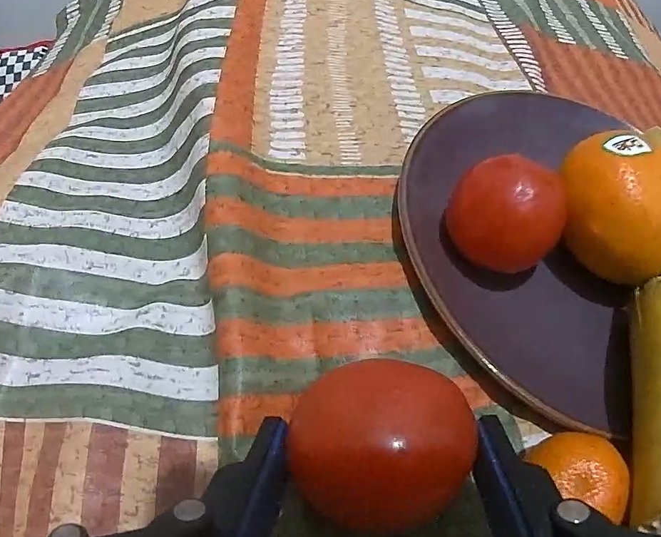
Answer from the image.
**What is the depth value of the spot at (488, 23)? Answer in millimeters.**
298 mm

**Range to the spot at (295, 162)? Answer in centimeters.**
19 cm

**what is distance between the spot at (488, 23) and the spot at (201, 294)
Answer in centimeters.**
30 cm

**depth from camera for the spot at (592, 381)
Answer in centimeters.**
14 cm

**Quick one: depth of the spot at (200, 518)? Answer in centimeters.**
7 cm

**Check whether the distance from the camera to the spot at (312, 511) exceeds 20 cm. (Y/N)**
N

